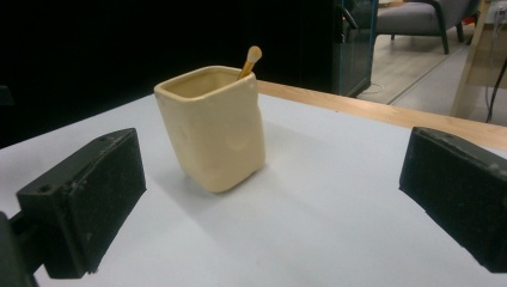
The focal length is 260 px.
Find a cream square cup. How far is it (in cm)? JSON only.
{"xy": [214, 127], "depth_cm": 23.4}
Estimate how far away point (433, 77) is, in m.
2.284
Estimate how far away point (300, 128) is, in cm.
37.8
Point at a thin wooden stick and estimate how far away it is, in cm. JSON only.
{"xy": [250, 60], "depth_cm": 25.4}
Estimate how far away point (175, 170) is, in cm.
33.1
